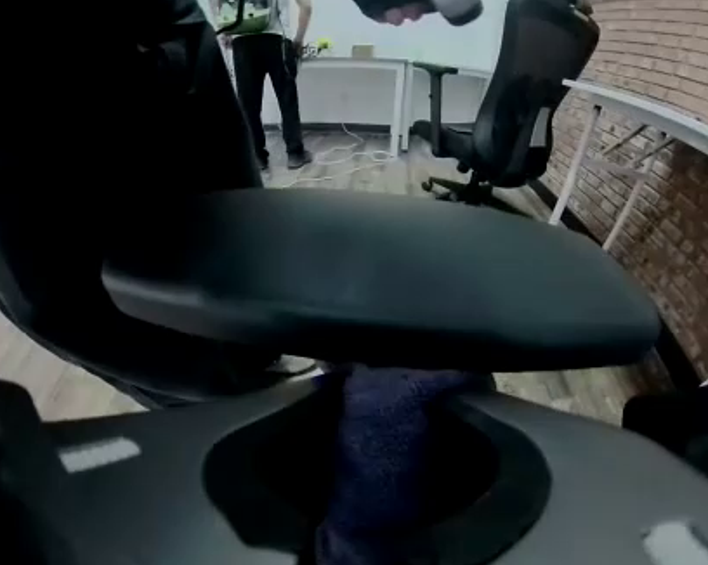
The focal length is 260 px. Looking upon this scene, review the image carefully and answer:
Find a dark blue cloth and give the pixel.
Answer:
(372,484)

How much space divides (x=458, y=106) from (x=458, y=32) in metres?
0.693

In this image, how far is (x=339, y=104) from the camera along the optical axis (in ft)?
7.530

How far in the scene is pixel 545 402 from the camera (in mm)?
604

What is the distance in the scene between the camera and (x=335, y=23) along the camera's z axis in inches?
66.49

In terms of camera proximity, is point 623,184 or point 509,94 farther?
point 623,184

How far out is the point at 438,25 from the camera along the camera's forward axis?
155.0 centimetres

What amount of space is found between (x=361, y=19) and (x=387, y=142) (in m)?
1.165

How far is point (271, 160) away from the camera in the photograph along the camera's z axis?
1.897m

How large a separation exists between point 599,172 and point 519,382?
3.704ft

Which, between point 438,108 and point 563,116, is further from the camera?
point 563,116

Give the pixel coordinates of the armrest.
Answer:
[380, 279]

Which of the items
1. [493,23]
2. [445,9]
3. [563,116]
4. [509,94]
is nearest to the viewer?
[445,9]

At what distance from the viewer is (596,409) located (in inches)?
21.79

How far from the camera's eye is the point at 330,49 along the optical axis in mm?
1837

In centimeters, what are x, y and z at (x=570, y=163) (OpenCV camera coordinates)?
(123.9, -66.4, 112.0)

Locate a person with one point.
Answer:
(261, 51)

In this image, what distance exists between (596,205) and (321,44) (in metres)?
2.444

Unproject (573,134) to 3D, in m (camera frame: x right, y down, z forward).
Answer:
(1.246, -0.828, 1.050)

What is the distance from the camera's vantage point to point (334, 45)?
1.840 meters
